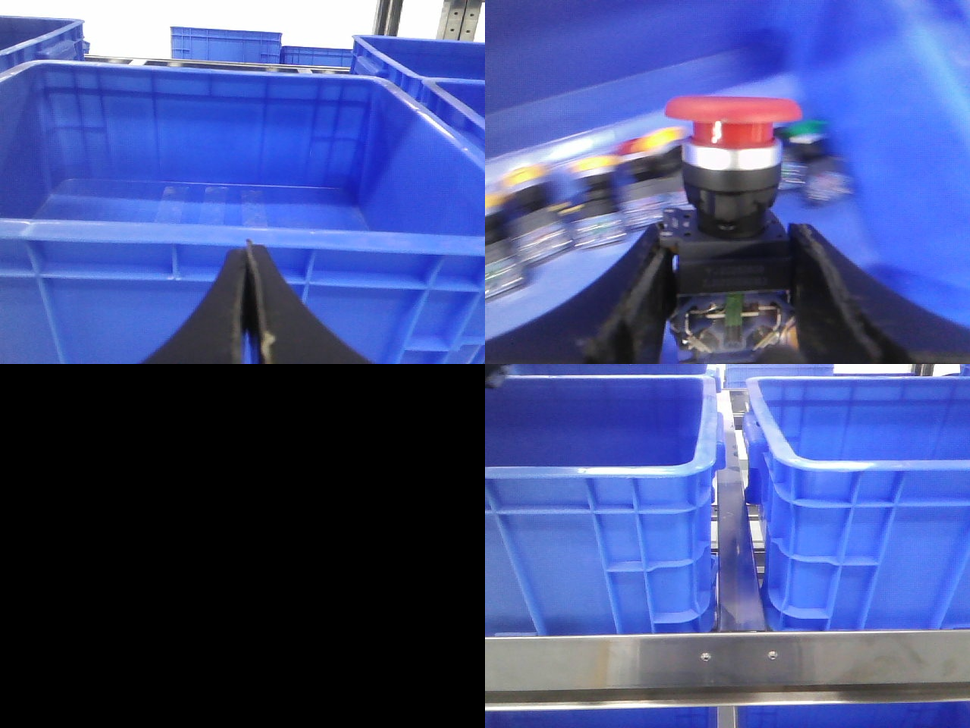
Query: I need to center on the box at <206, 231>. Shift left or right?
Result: Left
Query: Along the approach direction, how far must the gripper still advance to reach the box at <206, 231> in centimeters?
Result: 5.0 centimeters
